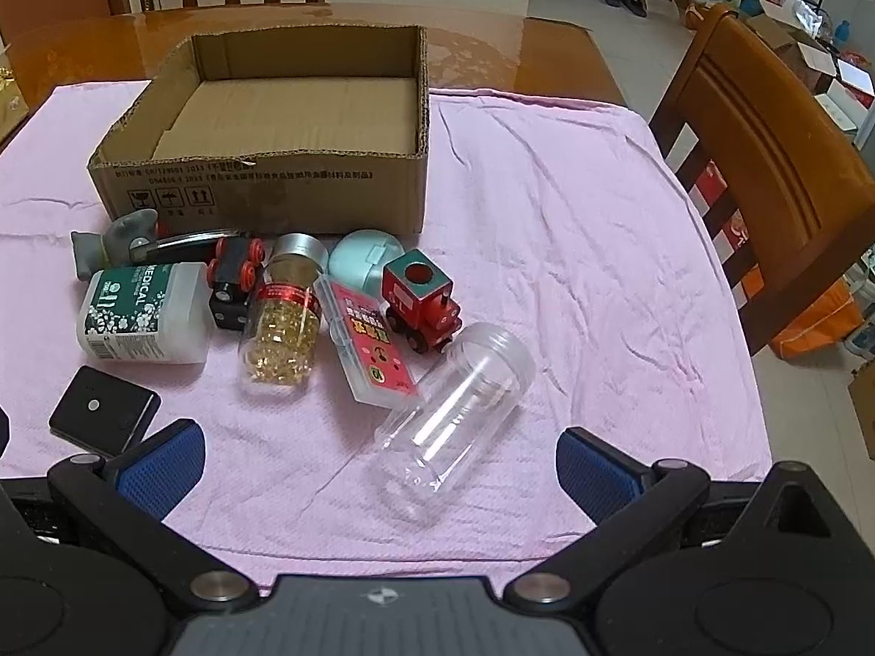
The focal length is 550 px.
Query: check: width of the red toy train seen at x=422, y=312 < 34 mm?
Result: no
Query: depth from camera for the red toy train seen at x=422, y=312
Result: From the viewpoint of this photo, the red toy train seen at x=422, y=312 is 328 mm away.
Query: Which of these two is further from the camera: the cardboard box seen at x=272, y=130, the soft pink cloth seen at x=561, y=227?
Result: Of the cardboard box seen at x=272, y=130 and the soft pink cloth seen at x=561, y=227, the more distant from the viewpoint is the cardboard box.
